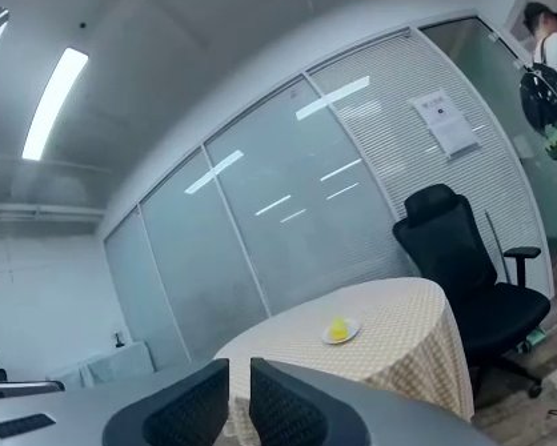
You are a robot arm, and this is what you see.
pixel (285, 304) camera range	1.45m
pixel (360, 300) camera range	0.87m
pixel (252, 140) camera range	1.66m
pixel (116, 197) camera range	2.24m
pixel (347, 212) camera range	1.39m
